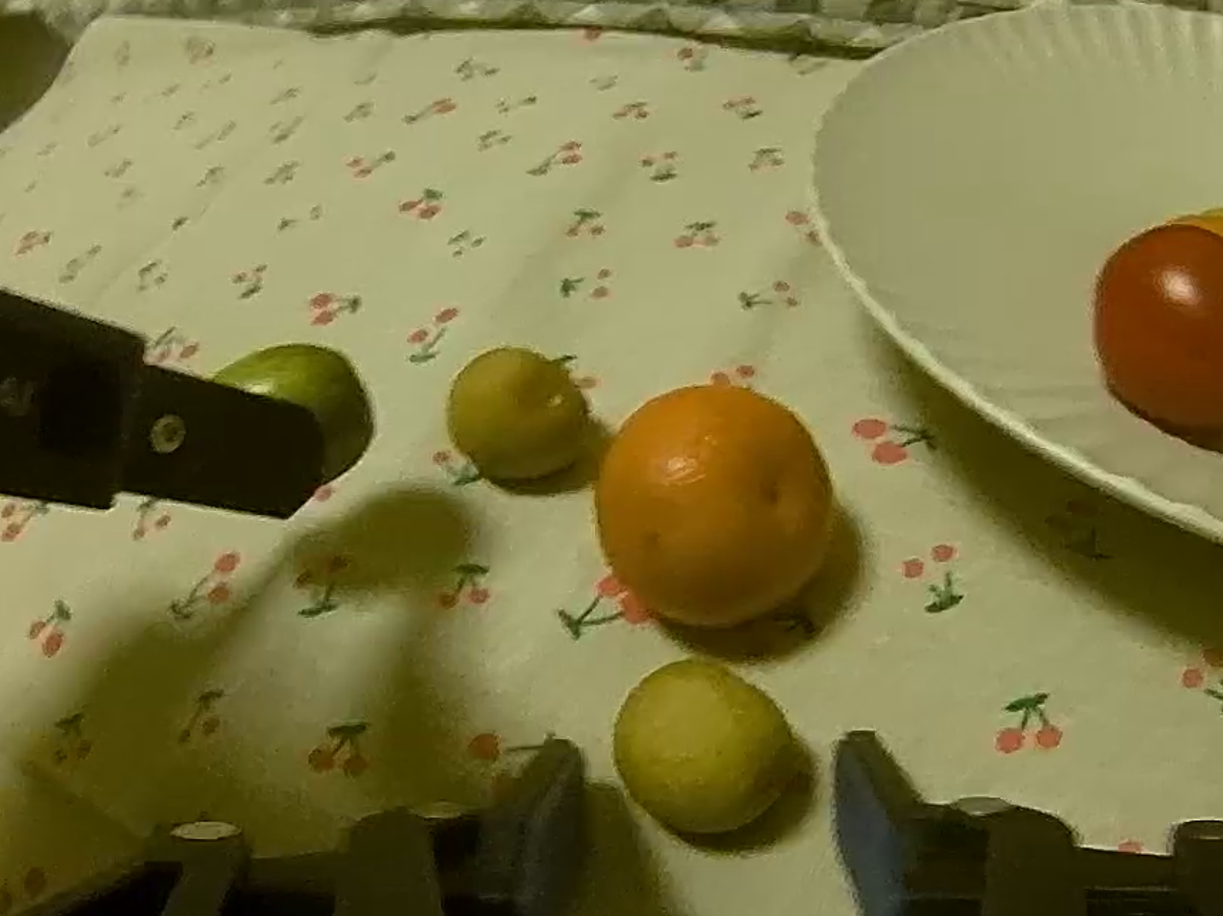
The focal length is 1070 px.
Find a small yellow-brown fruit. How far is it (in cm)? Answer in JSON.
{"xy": [517, 414], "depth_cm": 20.1}
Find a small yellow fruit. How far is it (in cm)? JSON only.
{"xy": [702, 745], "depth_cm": 14.1}
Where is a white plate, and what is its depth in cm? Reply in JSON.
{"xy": [1002, 150], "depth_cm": 24.8}
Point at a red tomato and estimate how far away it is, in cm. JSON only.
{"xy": [1188, 328], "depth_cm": 17.1}
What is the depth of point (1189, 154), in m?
0.257
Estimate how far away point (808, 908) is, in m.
0.152
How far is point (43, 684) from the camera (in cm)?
18.8
